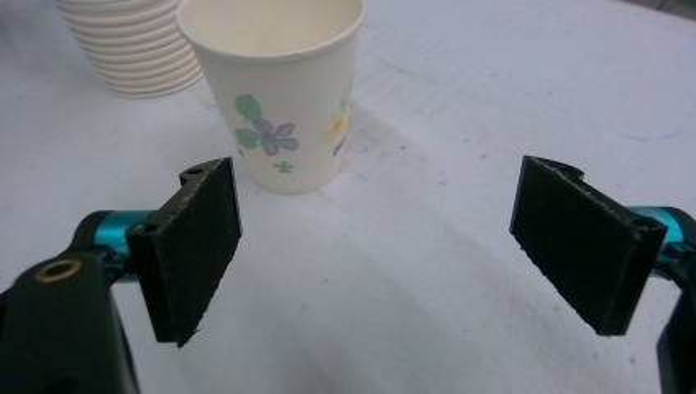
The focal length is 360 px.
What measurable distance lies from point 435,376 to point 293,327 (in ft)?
0.18

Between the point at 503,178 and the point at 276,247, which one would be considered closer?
the point at 276,247

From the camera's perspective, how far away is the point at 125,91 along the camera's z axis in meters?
0.22

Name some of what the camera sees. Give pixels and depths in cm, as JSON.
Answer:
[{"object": "single paper cup", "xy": [283, 91], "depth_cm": 12.5}]

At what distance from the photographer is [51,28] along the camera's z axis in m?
0.29

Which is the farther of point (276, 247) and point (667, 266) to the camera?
point (276, 247)

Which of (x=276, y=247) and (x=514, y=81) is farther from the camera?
(x=514, y=81)

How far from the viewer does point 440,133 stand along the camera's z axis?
20.9cm

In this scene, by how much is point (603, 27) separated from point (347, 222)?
299mm

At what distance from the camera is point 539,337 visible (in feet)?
0.44

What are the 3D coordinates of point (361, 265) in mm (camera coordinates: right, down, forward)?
(7, 29, 153)

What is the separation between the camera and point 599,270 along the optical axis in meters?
0.08

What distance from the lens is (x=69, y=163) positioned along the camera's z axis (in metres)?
0.19

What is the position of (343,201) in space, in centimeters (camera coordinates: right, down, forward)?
(-0.1, 0.2, 17.5)

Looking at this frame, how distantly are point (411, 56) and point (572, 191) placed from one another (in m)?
0.21

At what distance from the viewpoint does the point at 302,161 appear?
15.9 cm

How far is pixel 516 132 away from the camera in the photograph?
0.21 meters

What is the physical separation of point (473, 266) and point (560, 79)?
0.17 meters
